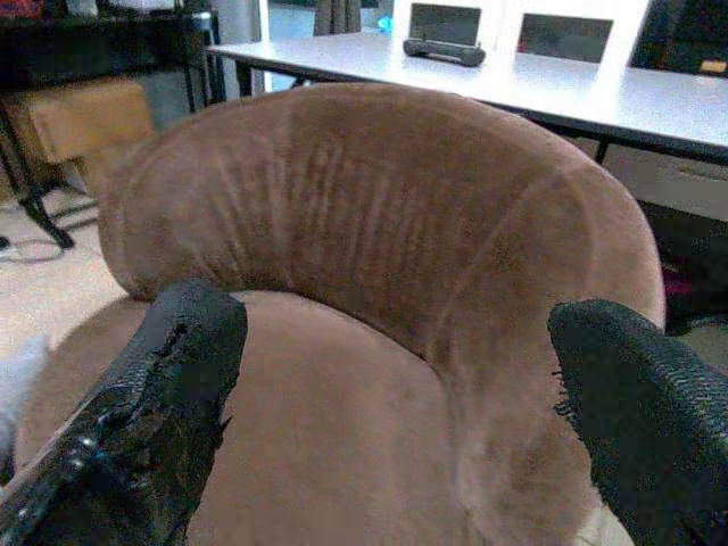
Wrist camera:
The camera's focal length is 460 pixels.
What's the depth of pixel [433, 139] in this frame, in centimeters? I'd say 68cm.
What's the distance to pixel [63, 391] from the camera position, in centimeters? The camera is 61cm from pixel [63, 391].
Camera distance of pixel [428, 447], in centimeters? That's 58cm.
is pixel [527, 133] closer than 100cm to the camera Yep.
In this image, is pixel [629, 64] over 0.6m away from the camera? Yep.
